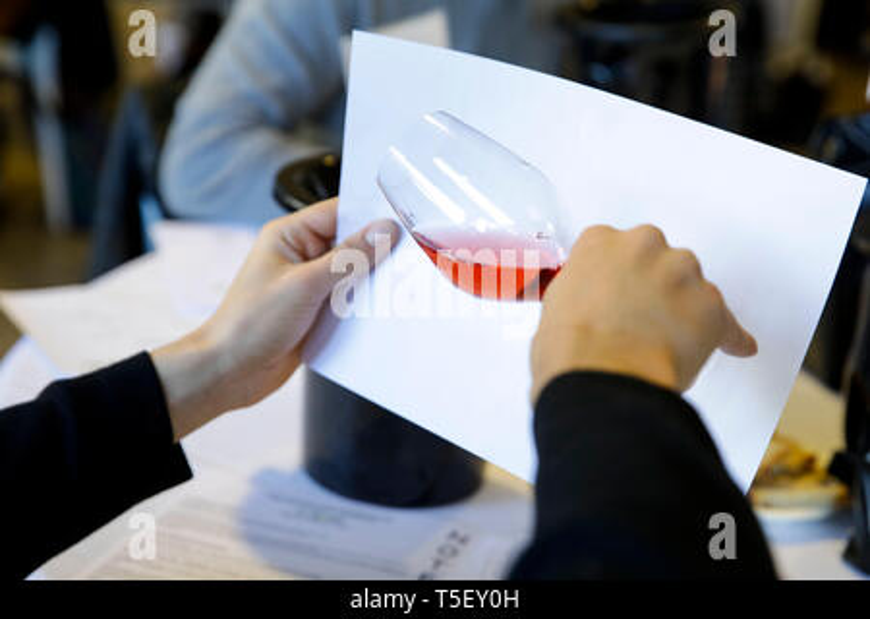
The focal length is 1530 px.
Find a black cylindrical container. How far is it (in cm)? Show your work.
Pixel: (364, 426)
Edge pixels: (283, 171), (403, 503)
Apparent span = √((403 − 283)² + (503 − 171)²) = 353 px
Real span ≈ 21.6 cm
Distance from the camera = focal length × real span ÷ apparent span = 1530 × 21.6 ÷ 353 = 93.6 cm
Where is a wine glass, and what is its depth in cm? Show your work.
Pixel: (474, 209)
Edge pixels: (403, 136), (548, 283)
Apparent span = √((548 − 403)² + (283 − 136)²) = 206 px
Real span ≈ 10.6 cm
Distance from the camera = focal length × real span ÷ apparent span = 1530 × 10.6 ÷ 206 = 78.7 cm
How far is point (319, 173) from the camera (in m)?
0.929
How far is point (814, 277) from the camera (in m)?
0.740
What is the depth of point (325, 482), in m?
0.964
